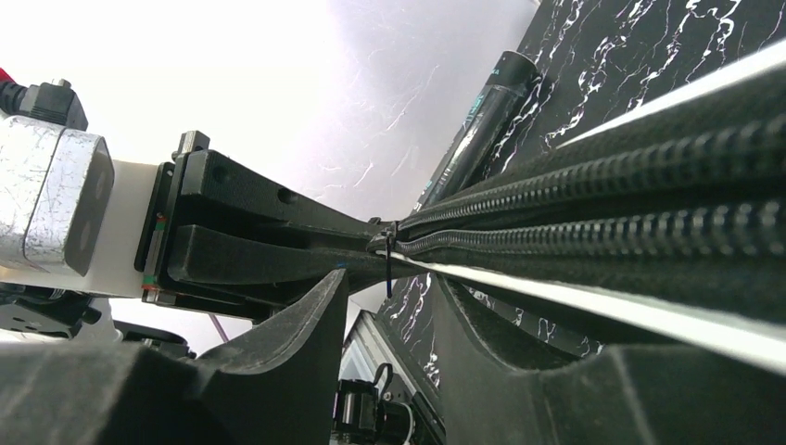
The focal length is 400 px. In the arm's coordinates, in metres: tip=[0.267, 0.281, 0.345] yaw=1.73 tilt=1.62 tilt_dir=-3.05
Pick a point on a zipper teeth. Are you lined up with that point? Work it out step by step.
Zipper teeth: at (735, 153)
Where the gripper would land if it went straight down: below the picture
Error right in the picture: about 0.101 m
Error up in the picture: about -0.041 m (measured in the arm's xy plane; from this camera angle, the point appears above the landing spot)
Picture right, in the arm's axes = (cos(yaw), sin(yaw)) = (cos(1.73), sin(1.73)) = (-0.159, 0.987)
Picture up, in the arm's axes = (-sin(yaw), cos(yaw)) = (-0.987, -0.159)
Move = error right * picture right + error up * picture up = 0.101 * (-0.159, 0.987) + (-0.041) * (-0.987, -0.159) = (0.024, 0.106) m
Goal = tip + move = (0.267, 0.281) + (0.024, 0.106) = (0.291, 0.387) m
Length of the move = sqrt(0.024^2 + 0.106^2) = 0.109 m
Lined up (within 0.02 m)? 0.109 >= 0.02, so no
